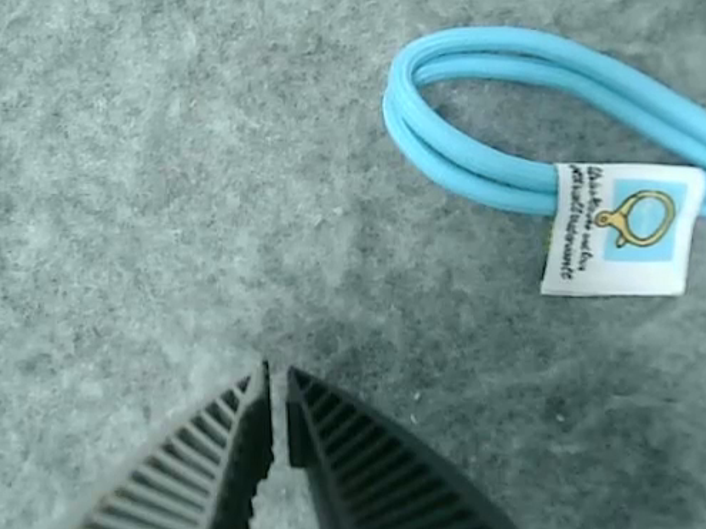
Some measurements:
Of the spot at pixel (675, 389) and the spot at pixel (455, 66), the more remote from the camera is the spot at pixel (455, 66).
In the comparison between the spot at pixel (705, 6) and the spot at pixel (305, 395), the closer to the camera is the spot at pixel (305, 395).
The spot at pixel (49, 211) appears at a camera distance of 0.174 metres.
The distance from the camera to the spot at pixel (508, 281) comes out to 0.143 metres.
From the look of it, the spot at pixel (107, 253) is 0.168 metres from the camera.
From the spot at pixel (305, 395) to the spot at pixel (49, 211) it is 0.101 metres.
The distance separating the spot at pixel (107, 253) and the spot at pixel (508, 281) is roughly 0.102 metres.
